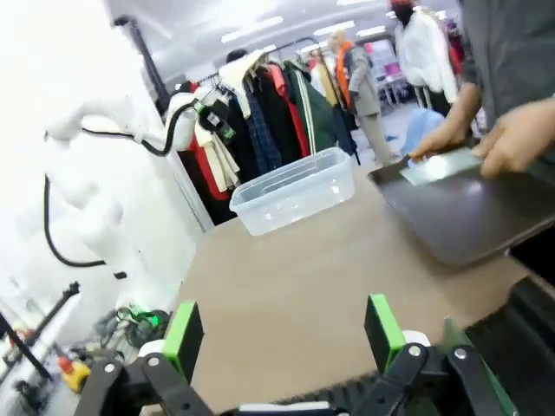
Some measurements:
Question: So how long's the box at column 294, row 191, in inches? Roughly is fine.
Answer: I make the box at column 294, row 191 about 12 in.

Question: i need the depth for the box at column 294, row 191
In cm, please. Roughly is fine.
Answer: It's 74 cm away.

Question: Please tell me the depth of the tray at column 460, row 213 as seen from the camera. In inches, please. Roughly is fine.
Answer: I'd estimate 16 in.

